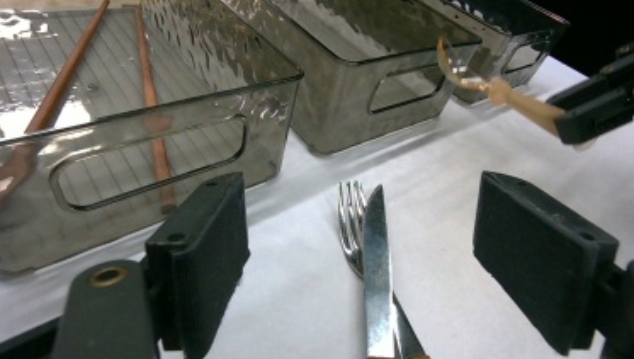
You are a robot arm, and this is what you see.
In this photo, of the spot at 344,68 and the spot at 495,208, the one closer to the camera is the spot at 495,208.
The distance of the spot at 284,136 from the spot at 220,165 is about 4.2 cm.
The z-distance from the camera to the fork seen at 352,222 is 22.4 cm.
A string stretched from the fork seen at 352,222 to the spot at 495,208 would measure 14.1 cm.
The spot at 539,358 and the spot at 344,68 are 19.1 cm apart.
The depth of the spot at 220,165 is 19.7 cm.
